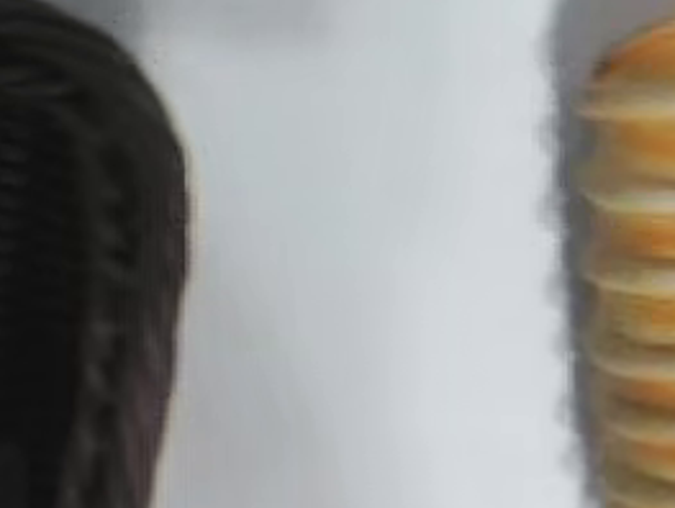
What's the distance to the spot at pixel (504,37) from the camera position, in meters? The spot at pixel (504,37) sits about 0.291 meters away.
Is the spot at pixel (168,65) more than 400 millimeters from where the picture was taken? No.
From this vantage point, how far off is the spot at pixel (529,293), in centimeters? It's about 30.1 centimeters away.
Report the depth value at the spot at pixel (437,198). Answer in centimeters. Depth: 29.9 centimeters.
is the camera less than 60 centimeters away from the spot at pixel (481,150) Yes.
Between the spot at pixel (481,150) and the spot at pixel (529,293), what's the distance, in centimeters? About 3.5 centimeters.
